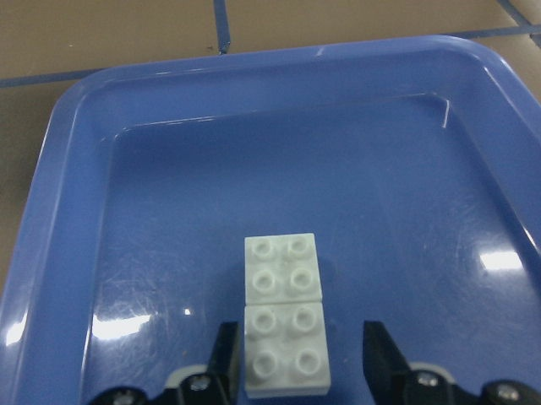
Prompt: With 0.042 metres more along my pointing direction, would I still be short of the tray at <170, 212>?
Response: yes

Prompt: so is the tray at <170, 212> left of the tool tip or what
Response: yes

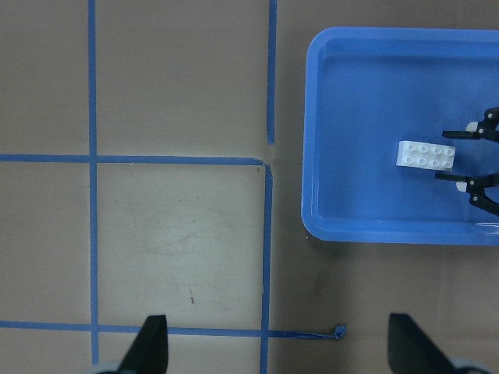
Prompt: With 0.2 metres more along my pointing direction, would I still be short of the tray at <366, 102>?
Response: yes

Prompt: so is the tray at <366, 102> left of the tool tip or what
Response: no

